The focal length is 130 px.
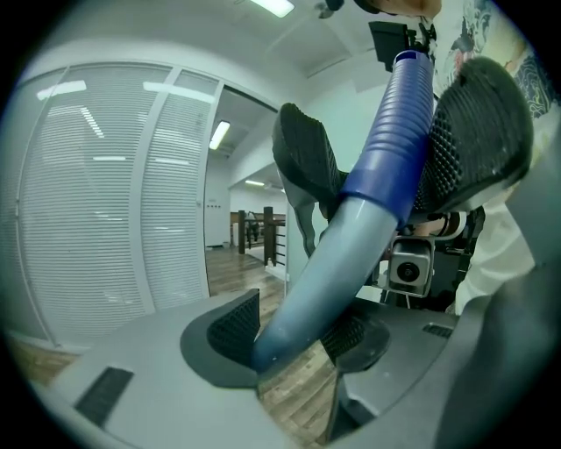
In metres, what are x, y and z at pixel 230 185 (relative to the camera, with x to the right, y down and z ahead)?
(-1.911, -1.338, 4.338)

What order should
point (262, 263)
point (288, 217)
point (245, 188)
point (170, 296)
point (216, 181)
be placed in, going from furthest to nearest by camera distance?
point (245, 188), point (216, 181), point (262, 263), point (288, 217), point (170, 296)

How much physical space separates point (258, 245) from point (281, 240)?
2226mm

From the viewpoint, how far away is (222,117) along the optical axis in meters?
2.593

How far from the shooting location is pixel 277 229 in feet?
9.072

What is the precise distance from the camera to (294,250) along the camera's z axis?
1539 mm

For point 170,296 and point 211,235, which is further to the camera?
point 211,235

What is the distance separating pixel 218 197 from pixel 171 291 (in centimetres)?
415.6

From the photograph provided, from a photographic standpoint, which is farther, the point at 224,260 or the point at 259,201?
the point at 259,201

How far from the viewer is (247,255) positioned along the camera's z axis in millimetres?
3807

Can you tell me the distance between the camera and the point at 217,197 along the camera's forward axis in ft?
14.282

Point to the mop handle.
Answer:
[379, 175]

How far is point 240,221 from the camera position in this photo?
3924 millimetres

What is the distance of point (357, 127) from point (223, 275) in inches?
119.03

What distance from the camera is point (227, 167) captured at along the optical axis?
4.478 m

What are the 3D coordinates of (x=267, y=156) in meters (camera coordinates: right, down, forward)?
(-0.372, -1.475, 2.707)

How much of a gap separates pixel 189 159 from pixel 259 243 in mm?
4058

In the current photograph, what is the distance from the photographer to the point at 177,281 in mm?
809
